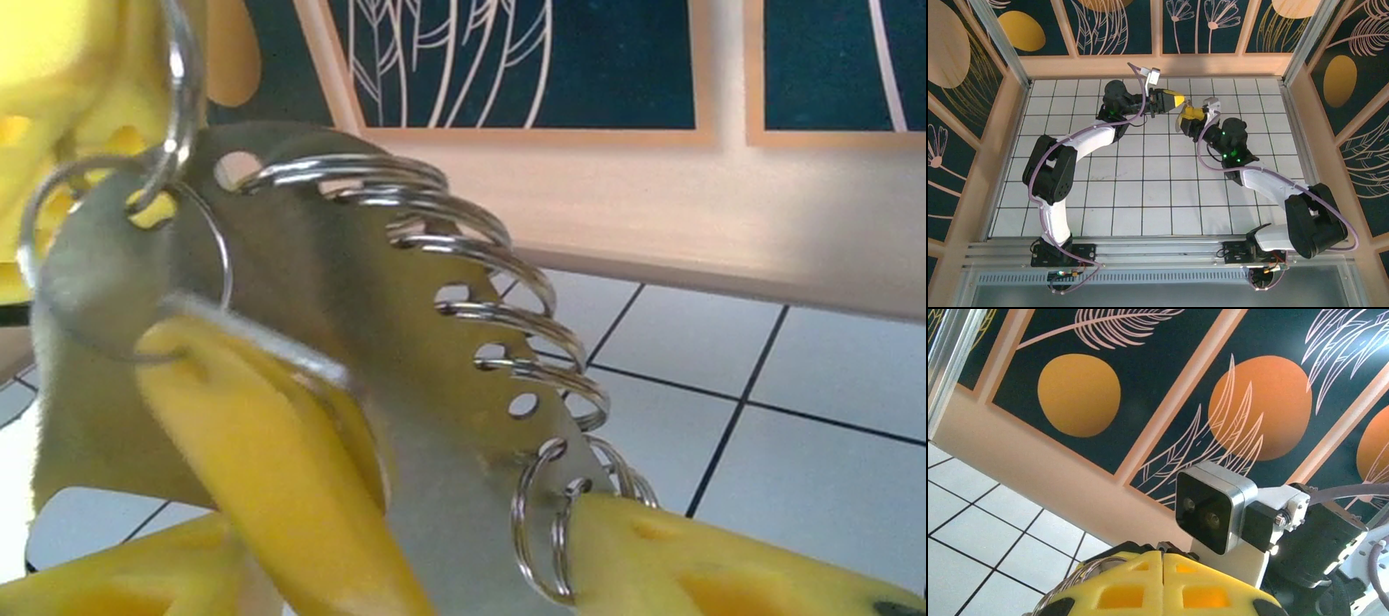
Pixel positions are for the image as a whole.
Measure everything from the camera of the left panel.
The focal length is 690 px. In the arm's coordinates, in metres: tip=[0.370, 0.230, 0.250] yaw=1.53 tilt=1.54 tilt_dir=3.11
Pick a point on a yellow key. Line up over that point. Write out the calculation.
Yellow key: pixel (291, 501)
Going straight down, the gripper lands at: (427, 535)
Gap right in the image ≈ -0.007 m
Gap up in the image ≈ -0.016 m (measured in the arm's xy plane; from this camera angle, the point appears above the landing spot)
Image right, in the arm's axes = (cos(yaw), sin(yaw)) = (cos(1.53), sin(1.53)) = (0.041, 0.999)
Image up, in the arm's axes = (-sin(yaw), cos(yaw)) = (-0.999, 0.041)
Move = gap right × image right + gap up × image up = -0.007 × (0.041, 0.999) + (-0.016) × (-0.999, 0.041) = (0.016, -0.008) m
Target = tip + move = (0.370, 0.230) + (0.016, -0.008) = (0.386, 0.222) m
Length of the move = √(0.016² + (-0.008)²) = 0.018 m
Lined up to begin with (within 0.02 m)? 0.018 < 0.02, so yes
